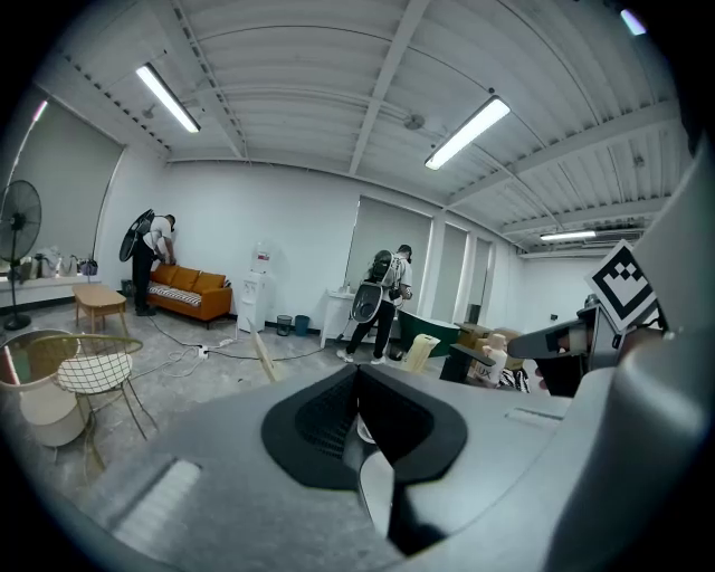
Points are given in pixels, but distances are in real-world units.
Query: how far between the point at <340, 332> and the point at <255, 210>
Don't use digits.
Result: two hundred thirty-seven centimetres
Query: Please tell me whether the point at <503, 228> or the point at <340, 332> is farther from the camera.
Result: the point at <503, 228>
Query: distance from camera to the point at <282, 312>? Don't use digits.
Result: two hundred fifty-six centimetres
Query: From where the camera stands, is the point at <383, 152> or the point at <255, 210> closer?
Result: the point at <383, 152>
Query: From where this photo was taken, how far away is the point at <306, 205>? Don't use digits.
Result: two hundred fifty-eight centimetres
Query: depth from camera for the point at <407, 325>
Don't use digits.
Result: two hundred sixty-one centimetres
